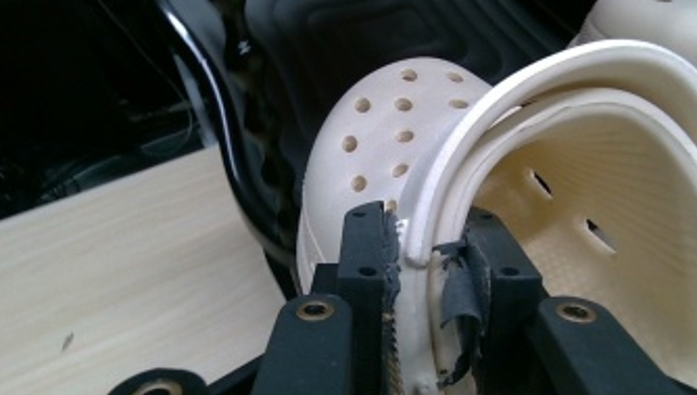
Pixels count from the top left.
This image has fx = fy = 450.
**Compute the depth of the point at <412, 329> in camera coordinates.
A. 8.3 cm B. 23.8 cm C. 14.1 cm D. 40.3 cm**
A. 8.3 cm

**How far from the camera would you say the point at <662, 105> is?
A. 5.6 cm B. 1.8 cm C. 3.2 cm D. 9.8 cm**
D. 9.8 cm

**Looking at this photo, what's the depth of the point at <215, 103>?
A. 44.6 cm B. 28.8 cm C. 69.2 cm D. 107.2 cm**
B. 28.8 cm

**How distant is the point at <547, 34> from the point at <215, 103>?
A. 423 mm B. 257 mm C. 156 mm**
B. 257 mm

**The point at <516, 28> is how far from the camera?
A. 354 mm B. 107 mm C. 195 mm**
A. 354 mm

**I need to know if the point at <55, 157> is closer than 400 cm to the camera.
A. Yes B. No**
A. Yes

